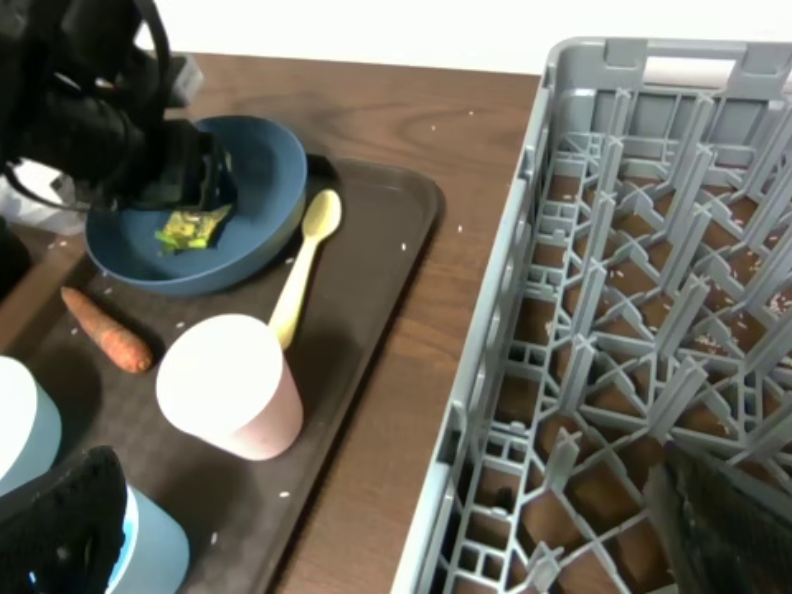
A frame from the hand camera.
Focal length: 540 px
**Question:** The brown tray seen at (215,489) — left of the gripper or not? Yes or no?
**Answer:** yes

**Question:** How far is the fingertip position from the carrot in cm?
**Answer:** The fingertips are 36.8 cm from the carrot.

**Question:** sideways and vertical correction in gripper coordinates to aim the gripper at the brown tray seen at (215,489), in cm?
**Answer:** Go 11.0 cm left and 19.7 cm down.

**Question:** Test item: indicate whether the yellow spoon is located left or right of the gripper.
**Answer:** left

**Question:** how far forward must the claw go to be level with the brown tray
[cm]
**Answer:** About 19.9 cm, forward only.

